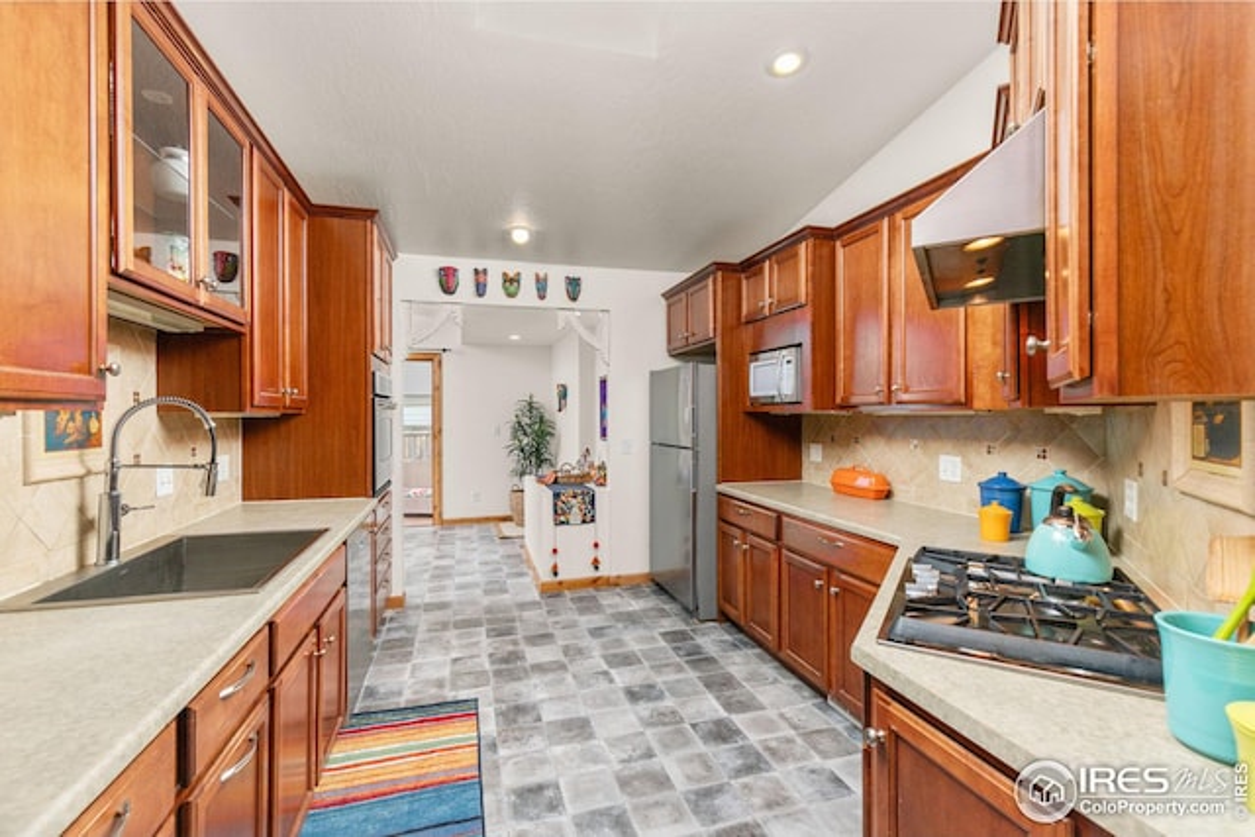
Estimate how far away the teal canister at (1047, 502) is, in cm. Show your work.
Edges: (1029, 521), (1093, 489)
True size ≈ 26.1 cm
Size in pixels = √((1093 − 1029)² + (521 − 489)²) = 72 px
Focal length ≈ 550 px
Depth = focal length × true size / size in pixels = 550 × 26.1 / 72 = 199.4 cm
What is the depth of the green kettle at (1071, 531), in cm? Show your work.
Edges: (1063, 485), (1063, 582)
True size ≈ 26.5 cm
Size in pixels = 582 − 485 = 97 px
Depth = focal length × true size / size in pixels = 550 × 26.5 / 97 = 150.3 cm
